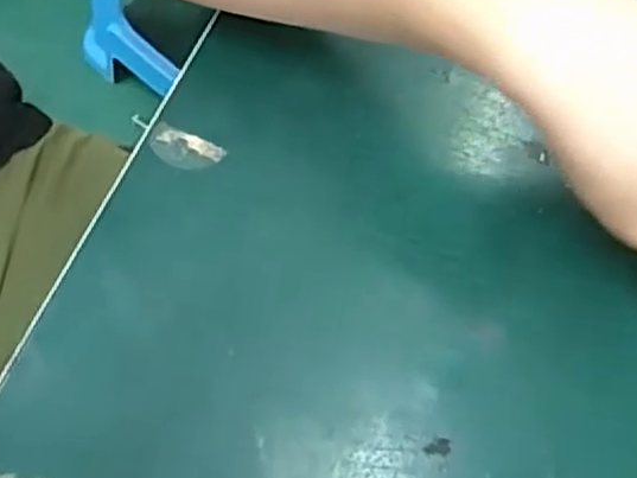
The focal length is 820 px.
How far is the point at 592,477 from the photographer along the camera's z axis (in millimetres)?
310

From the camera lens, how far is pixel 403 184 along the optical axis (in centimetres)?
34.8

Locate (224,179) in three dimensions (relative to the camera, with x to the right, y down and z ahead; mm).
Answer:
(-39, -25, 340)

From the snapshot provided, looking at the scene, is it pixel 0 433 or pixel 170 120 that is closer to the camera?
pixel 0 433

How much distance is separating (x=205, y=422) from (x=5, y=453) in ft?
0.232

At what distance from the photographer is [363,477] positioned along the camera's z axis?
305 millimetres

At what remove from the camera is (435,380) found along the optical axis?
0.319m

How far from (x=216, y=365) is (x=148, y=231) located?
61mm

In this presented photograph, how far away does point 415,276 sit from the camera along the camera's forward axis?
1.095ft

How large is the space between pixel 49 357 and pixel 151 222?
0.212ft

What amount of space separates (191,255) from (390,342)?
0.086m

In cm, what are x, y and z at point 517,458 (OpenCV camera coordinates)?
(7.3, 8.0, 31.1)

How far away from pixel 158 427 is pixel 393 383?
0.089 m

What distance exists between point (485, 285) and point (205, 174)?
4.82 inches

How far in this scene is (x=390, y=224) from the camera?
1.123ft

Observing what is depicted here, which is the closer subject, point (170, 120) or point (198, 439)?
point (198, 439)

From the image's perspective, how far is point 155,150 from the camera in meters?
0.338

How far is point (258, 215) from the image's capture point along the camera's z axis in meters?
0.338

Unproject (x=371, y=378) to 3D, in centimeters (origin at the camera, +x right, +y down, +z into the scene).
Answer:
(2.0, 5.3, 31.9)

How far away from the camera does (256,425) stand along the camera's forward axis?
0.309 m
